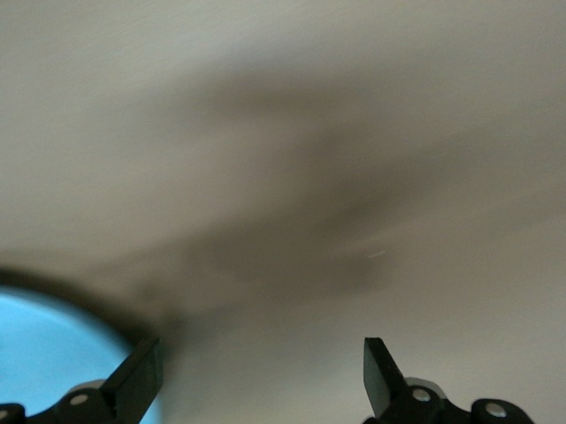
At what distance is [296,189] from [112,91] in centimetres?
10.6

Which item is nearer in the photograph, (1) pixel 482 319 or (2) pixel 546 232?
(2) pixel 546 232

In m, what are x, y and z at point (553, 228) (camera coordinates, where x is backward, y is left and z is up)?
(-0.221, -0.174, -0.008)

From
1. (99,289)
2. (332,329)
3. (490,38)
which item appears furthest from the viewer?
(332,329)

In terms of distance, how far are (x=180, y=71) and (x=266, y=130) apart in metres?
0.050

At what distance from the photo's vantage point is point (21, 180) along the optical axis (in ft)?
0.591

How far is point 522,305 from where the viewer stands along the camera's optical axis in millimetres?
246

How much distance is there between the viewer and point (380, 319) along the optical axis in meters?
0.240

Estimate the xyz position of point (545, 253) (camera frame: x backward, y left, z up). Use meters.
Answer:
(-0.229, -0.175, -0.025)

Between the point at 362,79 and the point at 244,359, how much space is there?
0.648 ft

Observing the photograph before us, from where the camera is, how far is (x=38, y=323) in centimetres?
21.0

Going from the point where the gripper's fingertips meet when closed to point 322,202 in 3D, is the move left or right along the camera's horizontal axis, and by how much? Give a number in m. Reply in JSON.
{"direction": "right", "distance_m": 0.032}

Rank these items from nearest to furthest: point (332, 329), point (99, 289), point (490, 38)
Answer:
point (490, 38) → point (99, 289) → point (332, 329)

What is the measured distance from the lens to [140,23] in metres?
0.156

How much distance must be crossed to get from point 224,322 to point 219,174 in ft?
0.338

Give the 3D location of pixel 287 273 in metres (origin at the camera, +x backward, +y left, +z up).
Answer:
(-0.218, -0.001, -0.037)

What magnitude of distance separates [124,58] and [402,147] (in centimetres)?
15.0

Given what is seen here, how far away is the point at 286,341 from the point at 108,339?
0.114 meters

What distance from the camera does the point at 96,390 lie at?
4.28 inches

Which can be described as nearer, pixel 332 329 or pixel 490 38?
pixel 490 38

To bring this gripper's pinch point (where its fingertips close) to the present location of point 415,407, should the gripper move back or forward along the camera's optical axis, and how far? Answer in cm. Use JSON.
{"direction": "back", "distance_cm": 6.6}

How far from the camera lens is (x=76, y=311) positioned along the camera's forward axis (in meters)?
0.204

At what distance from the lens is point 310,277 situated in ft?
0.724

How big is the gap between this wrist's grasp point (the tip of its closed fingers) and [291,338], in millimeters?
80

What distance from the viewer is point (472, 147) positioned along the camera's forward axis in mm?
194

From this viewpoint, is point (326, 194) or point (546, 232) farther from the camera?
point (546, 232)

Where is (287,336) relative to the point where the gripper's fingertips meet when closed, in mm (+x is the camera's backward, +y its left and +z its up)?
(-74, -12, -22)
